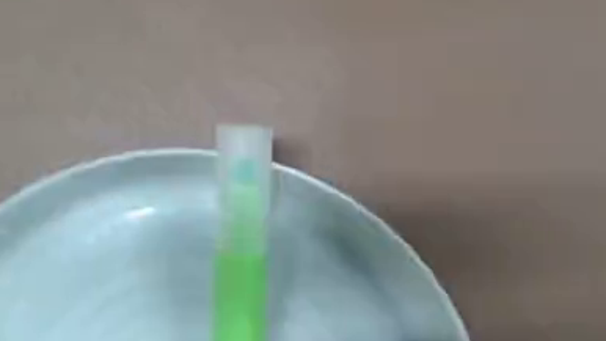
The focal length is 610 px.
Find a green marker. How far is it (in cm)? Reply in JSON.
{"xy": [245, 145], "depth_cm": 17.9}
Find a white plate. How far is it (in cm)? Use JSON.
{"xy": [85, 275], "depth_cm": 19.0}
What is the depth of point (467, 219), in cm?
20.1
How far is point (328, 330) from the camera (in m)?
0.193
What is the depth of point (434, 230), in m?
0.201
